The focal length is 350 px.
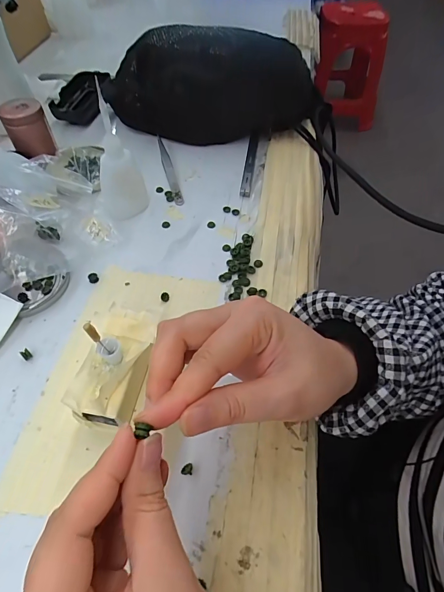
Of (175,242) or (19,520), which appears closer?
(19,520)

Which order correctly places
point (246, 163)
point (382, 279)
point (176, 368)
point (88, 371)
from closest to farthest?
1. point (176, 368)
2. point (88, 371)
3. point (246, 163)
4. point (382, 279)

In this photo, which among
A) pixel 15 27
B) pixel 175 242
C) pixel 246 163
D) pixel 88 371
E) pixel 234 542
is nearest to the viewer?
pixel 234 542

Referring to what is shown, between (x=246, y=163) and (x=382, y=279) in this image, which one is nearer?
(x=246, y=163)

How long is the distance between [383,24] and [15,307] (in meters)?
2.017

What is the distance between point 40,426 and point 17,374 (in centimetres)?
4.7

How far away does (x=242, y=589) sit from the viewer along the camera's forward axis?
0.197 m

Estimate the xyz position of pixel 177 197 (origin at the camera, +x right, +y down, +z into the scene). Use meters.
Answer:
(-0.049, -0.109, 0.389)

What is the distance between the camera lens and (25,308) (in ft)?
1.002

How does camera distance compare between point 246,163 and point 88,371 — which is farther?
point 246,163

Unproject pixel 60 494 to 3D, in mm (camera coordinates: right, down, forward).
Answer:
(-103, 126, 224)

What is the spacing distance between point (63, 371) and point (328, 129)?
0.528 m

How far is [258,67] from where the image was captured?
0.410 metres

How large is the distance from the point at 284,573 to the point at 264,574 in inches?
0.45

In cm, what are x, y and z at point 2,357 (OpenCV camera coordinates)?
(-17.2, 4.8, 27.8)

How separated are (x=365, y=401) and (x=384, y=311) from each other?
3.59 inches

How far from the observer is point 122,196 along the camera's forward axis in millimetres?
357

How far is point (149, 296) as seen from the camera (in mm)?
314

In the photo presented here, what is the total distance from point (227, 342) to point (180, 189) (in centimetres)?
26.7

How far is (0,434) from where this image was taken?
9.67 inches

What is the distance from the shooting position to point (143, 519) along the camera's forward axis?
0.463 ft

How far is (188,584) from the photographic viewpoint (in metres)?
0.131

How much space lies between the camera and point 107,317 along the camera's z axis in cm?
26.4
